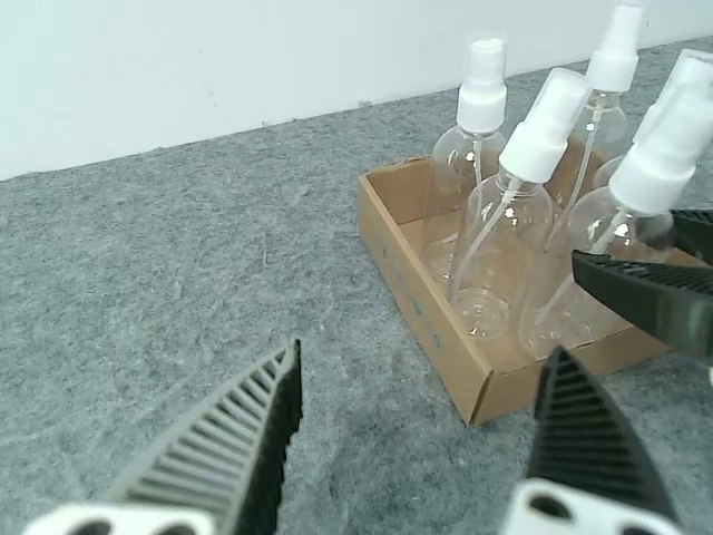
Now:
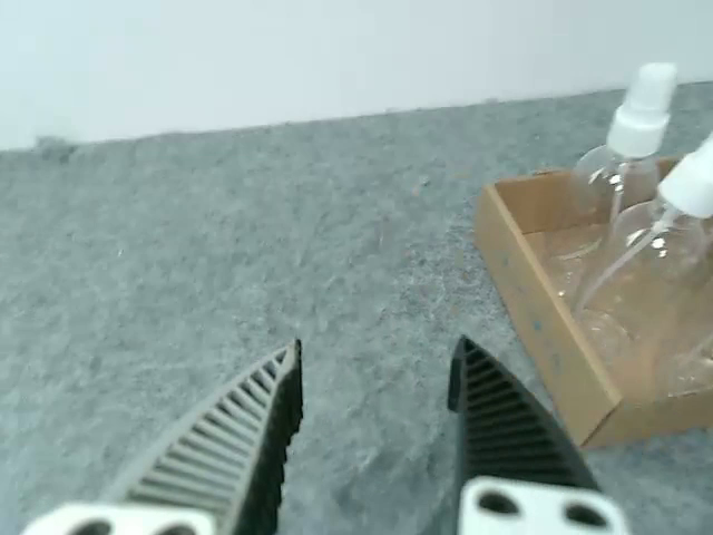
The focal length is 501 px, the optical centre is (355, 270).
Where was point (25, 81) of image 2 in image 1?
out of view
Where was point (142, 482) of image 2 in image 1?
on the gripper
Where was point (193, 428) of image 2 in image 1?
on the gripper
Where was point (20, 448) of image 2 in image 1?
out of view
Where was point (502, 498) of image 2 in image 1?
on the gripper
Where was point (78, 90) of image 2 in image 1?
out of view
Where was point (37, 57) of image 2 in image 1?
out of view
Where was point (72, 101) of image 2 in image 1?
out of view
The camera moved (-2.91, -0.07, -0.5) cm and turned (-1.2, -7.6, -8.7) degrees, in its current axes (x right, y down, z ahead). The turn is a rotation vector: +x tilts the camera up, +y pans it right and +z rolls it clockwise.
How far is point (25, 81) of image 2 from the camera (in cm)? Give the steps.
In image 1: out of view, so can't triangulate
Depth by eye ≈ 41.5 cm
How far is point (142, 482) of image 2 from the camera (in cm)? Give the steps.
In image 1: it moves with the camera, so can't triangulate
Depth by eye ≈ 8.2 cm
